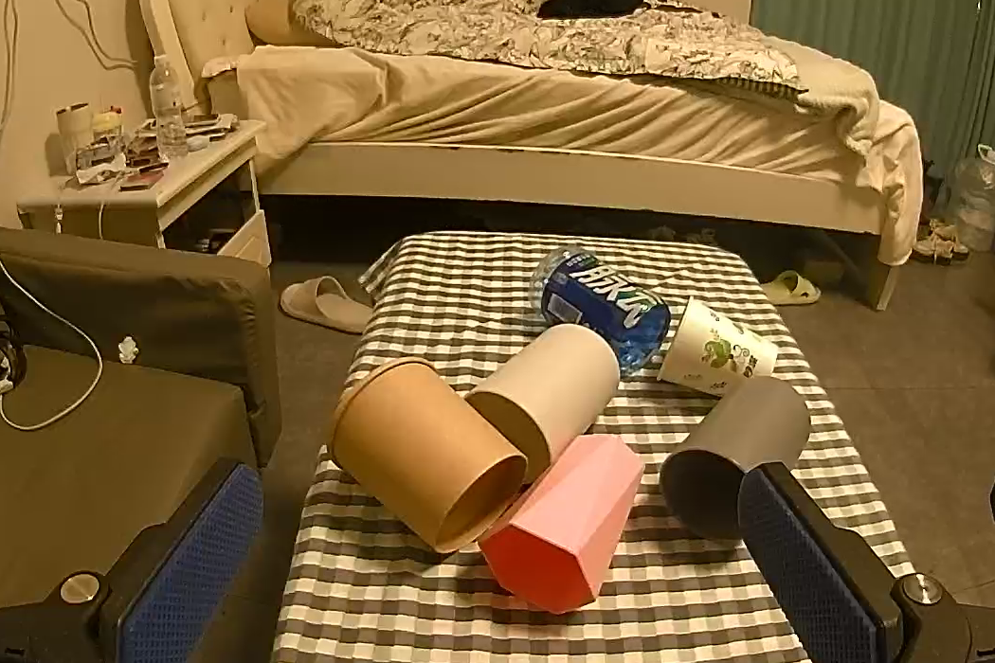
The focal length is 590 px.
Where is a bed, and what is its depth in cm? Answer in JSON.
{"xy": [569, 98], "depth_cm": 130.2}
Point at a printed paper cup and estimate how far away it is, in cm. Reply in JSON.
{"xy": [715, 353], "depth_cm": 40.9}
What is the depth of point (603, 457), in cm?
31.7
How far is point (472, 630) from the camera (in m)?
0.274
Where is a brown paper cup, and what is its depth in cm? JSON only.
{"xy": [426, 457], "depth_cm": 29.2}
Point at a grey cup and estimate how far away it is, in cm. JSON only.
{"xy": [739, 439], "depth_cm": 31.1}
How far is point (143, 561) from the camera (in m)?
0.071
